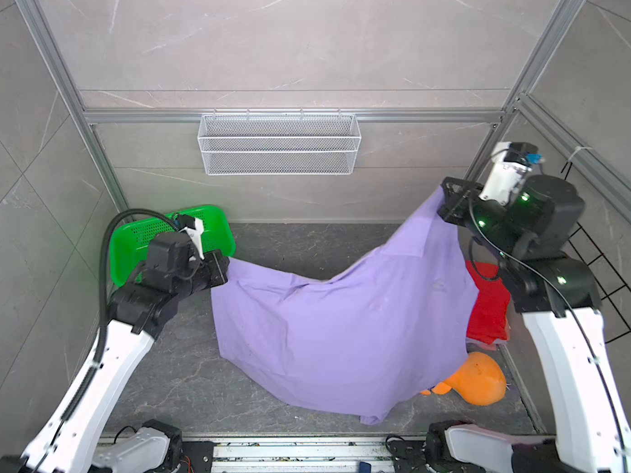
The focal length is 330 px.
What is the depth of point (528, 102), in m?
0.851
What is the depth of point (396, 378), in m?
0.743
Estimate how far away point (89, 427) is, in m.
0.399
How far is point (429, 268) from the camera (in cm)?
68.6
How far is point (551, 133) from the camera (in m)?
0.775
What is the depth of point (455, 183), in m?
0.582
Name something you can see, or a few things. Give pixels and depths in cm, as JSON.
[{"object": "white wire mesh shelf", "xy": [222, 149], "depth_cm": 89.7}]
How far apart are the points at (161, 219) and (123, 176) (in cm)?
65.0
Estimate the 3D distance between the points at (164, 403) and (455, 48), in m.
1.144
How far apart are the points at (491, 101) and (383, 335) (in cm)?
73.4
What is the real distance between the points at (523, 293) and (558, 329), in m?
0.052
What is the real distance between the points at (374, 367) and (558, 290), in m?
0.423
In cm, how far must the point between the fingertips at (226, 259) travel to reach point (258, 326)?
16.7
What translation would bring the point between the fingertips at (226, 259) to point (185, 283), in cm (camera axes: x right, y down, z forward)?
-4.6, 3.7, -16.0
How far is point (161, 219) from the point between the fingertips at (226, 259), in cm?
18.5
